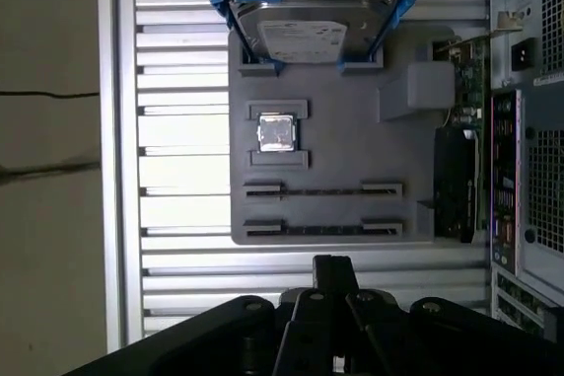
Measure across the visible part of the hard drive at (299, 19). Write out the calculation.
Physical span: about 11.0 cm
Endpoints: (227, 19), (399, 19)
Span in the image = 399 - 227 = 172 px
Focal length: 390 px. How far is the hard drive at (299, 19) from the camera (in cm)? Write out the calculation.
Depth = focal length * physical span / span in the image = 390 * 11.0 / 172 = 24.9 cm
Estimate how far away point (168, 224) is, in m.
0.377
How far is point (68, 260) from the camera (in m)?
1.174
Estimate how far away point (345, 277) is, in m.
0.138
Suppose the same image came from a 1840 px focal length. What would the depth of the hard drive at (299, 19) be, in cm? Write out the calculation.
Depth = focal length * physical span / span in the image = 1840 * 11.0 / 172 = 117.7 cm
